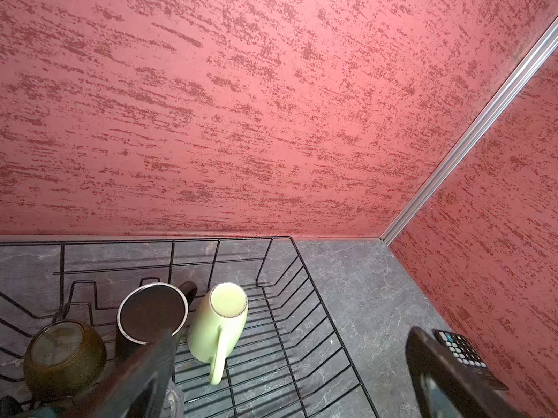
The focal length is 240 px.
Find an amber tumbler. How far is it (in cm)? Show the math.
Position in the image: (63, 354)
Endpoints: (51, 324), (75, 395)
Apparent size = √((75 − 51)² + (395 − 324)²) = 75 px
Physical size ≈ 8.3 cm
Depth = focal length × physical size ÷ apparent size = 240 × 8.3 ÷ 75 = 26.6 cm
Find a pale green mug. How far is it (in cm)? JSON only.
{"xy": [218, 326], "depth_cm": 32.5}
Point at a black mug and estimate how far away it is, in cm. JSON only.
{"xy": [152, 314], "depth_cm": 29.8}
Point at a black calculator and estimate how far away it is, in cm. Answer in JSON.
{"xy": [465, 351], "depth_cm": 64.0}
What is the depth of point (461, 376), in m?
0.069
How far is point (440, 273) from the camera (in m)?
0.814
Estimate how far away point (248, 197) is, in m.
0.578
